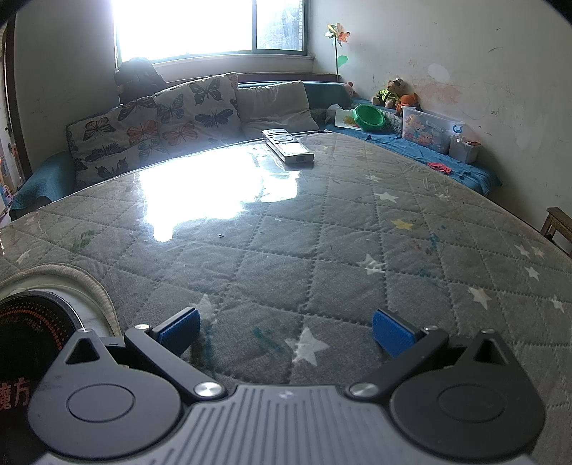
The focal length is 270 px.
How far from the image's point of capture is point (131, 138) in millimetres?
1292

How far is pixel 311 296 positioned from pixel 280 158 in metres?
0.275

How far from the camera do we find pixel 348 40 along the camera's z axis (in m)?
1.936

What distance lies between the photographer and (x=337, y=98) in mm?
2092

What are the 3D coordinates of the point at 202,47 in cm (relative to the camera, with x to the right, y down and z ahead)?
(-80.5, -196.8, 194.5)

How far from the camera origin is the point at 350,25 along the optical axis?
5.975ft

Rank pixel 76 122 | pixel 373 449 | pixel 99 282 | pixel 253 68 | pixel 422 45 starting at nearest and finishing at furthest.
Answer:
pixel 373 449 < pixel 99 282 < pixel 76 122 < pixel 422 45 < pixel 253 68

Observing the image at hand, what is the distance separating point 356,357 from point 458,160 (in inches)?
71.74

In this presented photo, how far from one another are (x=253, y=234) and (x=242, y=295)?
7.2cm

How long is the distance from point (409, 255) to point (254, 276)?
5.08 inches

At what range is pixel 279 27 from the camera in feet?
7.133

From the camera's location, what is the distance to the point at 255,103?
1644 millimetres

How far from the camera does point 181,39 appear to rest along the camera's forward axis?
180.0 centimetres

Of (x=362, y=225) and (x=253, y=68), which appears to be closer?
(x=362, y=225)

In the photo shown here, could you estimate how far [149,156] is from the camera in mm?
1347

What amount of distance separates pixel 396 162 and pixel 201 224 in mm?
331

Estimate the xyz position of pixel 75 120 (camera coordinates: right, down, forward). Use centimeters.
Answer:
(-139.7, -86.1, 120.1)

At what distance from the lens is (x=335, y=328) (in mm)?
154

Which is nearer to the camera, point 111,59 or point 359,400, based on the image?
point 359,400

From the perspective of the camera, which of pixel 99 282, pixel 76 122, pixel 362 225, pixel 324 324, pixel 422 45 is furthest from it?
pixel 422 45

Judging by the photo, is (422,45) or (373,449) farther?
(422,45)

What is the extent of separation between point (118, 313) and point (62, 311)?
0.066 metres

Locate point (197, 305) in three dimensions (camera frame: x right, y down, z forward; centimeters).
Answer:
(-5.8, 3.7, 16.7)
